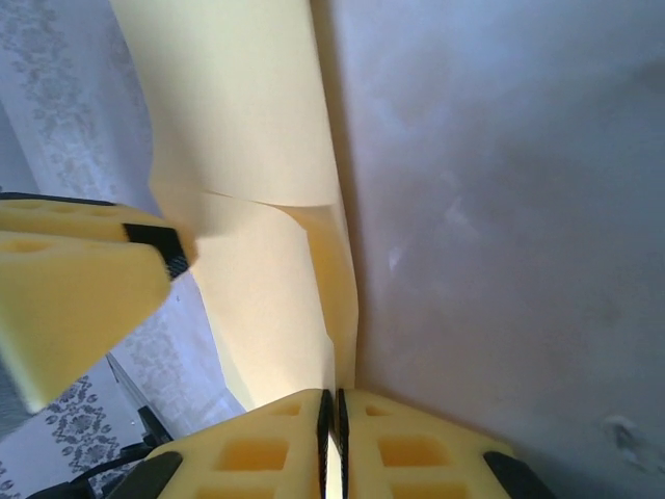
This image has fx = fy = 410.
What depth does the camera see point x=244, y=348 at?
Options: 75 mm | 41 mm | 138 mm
138 mm
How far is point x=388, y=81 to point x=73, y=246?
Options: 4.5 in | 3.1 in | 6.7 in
3.1 in
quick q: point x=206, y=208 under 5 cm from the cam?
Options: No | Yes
No
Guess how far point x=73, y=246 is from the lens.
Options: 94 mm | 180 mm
94 mm
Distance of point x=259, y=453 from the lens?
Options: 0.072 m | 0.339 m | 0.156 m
0.072 m
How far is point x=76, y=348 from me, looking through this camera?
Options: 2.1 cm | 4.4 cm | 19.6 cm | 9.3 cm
9.3 cm
